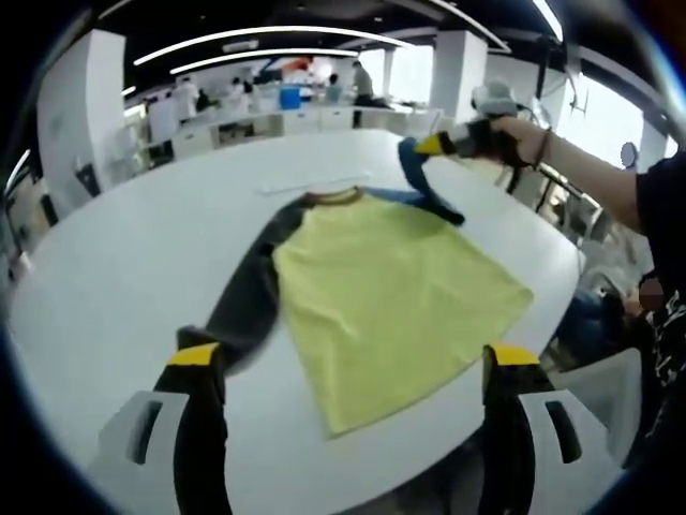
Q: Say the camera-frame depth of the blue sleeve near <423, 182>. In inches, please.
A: ~14.6 inches
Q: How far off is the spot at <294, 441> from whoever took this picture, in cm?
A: ~15.5 centimetres
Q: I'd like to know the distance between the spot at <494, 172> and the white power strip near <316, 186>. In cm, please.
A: ~403.5 centimetres
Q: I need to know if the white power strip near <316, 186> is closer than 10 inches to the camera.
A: no
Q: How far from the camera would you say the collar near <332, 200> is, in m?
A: ~0.468 metres
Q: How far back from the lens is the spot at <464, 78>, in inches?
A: ~115.6 inches
